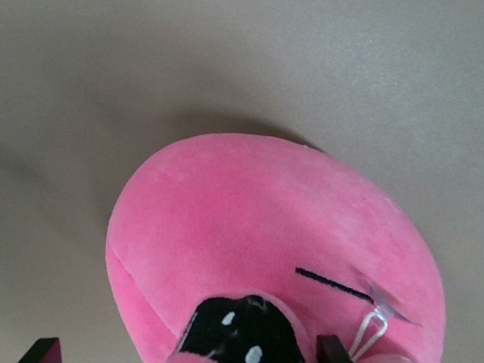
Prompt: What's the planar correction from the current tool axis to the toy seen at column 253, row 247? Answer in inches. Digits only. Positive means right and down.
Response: (1.2, -0.9)

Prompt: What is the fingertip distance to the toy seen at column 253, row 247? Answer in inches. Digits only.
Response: 2.7

